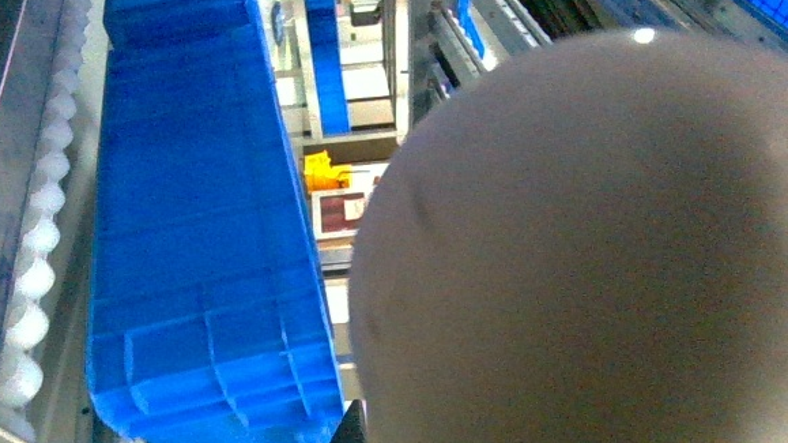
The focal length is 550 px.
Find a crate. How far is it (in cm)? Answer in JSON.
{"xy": [204, 254], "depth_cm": 39.1}
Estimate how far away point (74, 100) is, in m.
0.56
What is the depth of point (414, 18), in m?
1.00
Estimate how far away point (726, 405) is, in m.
0.05
